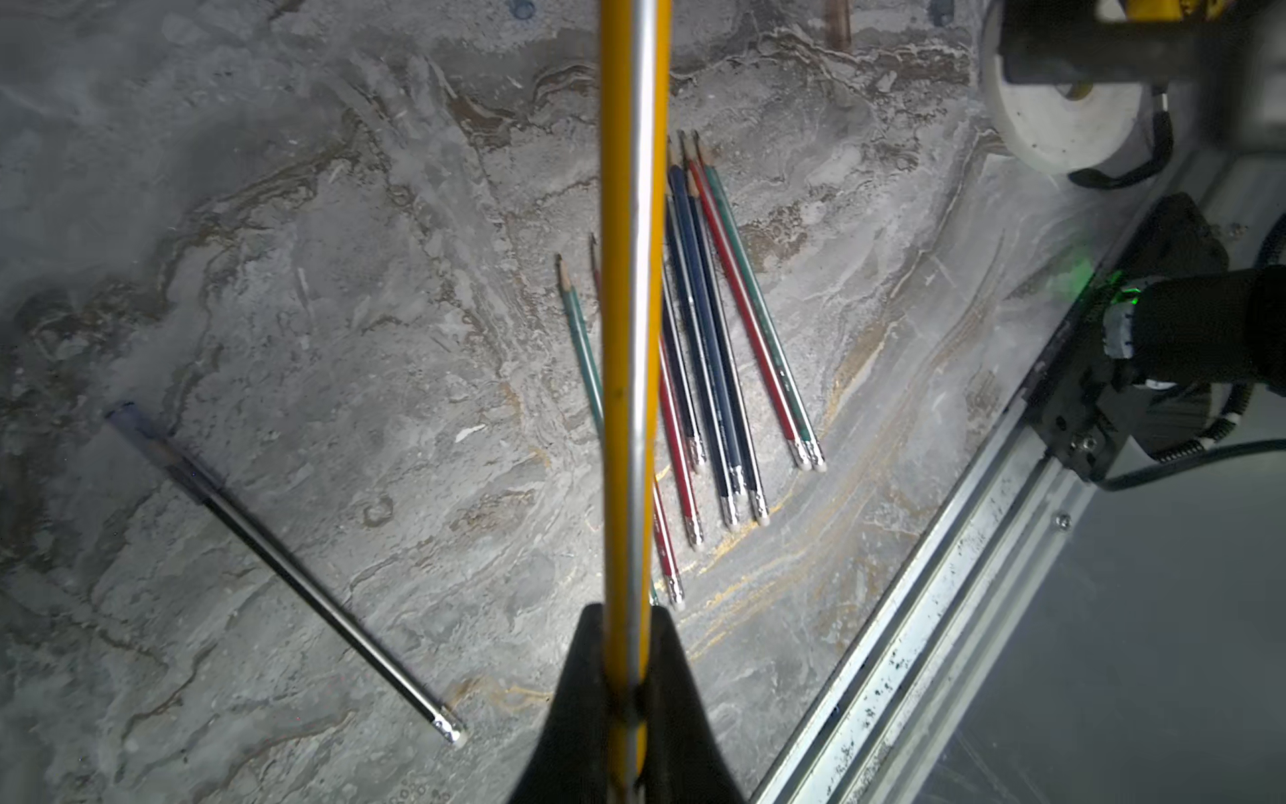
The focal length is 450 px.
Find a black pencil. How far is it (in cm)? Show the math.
Pixel: (278, 557)
Edges: (117, 406), (466, 733)
Span in pixels = sqrt((466 - 117)^2 + (733 - 406)^2) = 478 px
True span ≈ 20.0 cm
Distance = focal length * true span / span in pixels = 450 * 20.0 / 478 = 18.8 cm
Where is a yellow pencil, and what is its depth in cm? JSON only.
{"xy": [629, 314], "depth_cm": 6.1}
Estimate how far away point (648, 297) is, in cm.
6.1
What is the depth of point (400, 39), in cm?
20.8
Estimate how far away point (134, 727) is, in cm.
18.6
